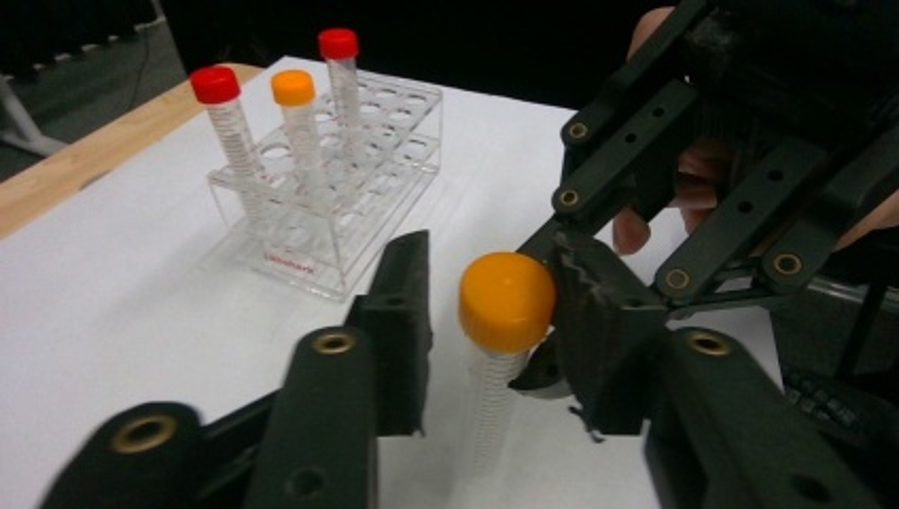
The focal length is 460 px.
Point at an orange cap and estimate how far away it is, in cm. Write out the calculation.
Position in the image: (507, 289)
Edges: (506, 253), (506, 353)
Apparent span = 353 - 253 = 100 px
Actual span ≈ 2.2 cm
Distance = focal length · actual span / apparent span = 460 · 2.2 / 100 = 10.1 cm
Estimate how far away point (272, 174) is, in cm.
26.8
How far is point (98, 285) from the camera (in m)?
0.289
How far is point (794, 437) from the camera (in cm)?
4.9
